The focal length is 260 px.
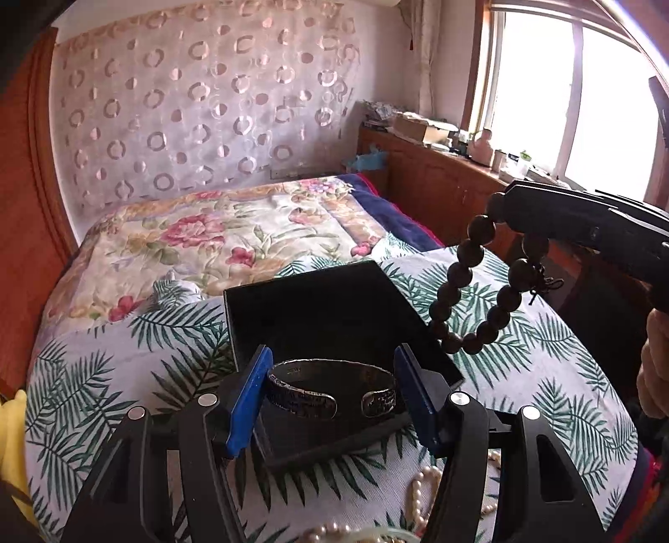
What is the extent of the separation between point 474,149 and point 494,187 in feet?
1.39

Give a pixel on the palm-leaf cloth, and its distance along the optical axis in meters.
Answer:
(126, 376), 0.162 meters

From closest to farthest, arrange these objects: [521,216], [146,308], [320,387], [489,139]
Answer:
[521,216]
[320,387]
[146,308]
[489,139]

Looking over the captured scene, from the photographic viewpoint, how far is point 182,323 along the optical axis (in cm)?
21.7

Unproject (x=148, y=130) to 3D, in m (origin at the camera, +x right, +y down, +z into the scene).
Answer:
(-1.260, -1.042, 1.164)

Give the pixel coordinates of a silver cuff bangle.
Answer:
(330, 386)

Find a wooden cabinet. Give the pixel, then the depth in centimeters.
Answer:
[439,184], 138.4 centimeters

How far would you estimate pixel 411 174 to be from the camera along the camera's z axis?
1.57 metres

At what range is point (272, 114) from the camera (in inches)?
60.33

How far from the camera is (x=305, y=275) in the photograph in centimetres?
19.5

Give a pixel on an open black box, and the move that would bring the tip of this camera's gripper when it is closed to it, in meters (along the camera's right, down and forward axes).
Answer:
(326, 309), offset (-0.006, -0.013, 0.083)

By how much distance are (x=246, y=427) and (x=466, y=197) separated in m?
1.49

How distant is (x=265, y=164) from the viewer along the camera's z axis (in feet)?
5.82

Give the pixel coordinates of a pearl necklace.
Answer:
[422, 489]

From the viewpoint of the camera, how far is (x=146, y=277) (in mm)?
638

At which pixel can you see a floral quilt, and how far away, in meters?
(218, 238), 0.831 meters

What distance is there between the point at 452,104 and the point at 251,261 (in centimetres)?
185.1

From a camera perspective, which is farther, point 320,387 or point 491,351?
point 491,351

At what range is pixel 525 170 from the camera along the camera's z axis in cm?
110.9

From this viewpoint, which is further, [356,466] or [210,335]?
[210,335]

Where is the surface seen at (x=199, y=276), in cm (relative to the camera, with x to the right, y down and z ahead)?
(-38.5, -2.1, 66.4)

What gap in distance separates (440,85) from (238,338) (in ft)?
7.25

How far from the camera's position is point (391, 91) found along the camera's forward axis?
5.649 feet
